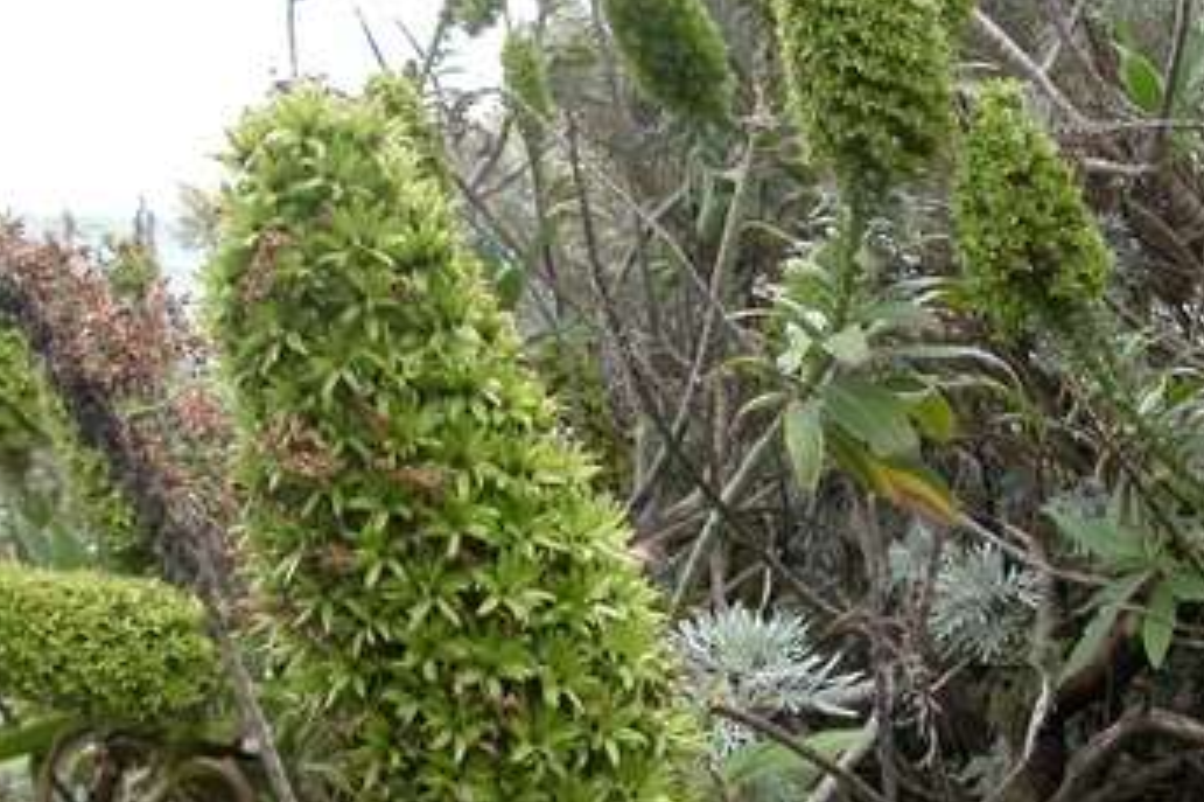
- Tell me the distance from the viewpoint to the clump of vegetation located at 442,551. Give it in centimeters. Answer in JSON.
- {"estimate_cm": 69.0}
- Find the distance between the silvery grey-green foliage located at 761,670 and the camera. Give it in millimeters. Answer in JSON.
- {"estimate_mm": 1198}
